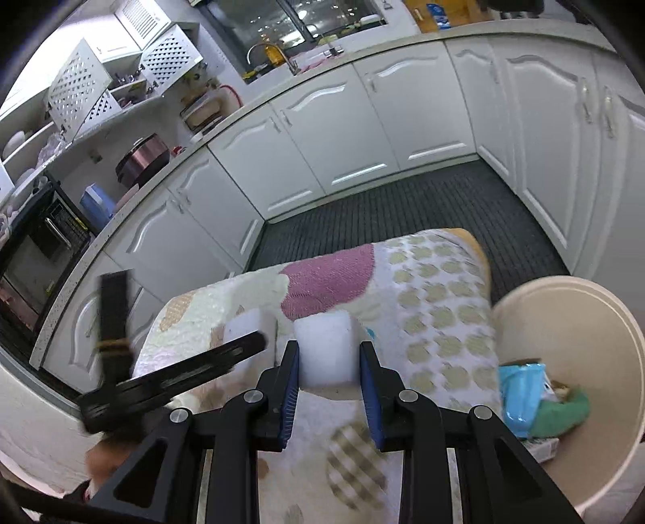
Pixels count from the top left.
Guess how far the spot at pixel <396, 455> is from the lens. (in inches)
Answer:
around 5.2 in
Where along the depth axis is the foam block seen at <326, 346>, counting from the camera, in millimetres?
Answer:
around 101 mm
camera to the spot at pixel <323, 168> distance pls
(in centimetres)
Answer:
around 126.6 cm
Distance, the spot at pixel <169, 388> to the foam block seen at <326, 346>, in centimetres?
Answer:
around 10.2 cm
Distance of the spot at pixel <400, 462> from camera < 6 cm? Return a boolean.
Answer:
false
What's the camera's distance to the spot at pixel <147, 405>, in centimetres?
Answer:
around 10.8 cm
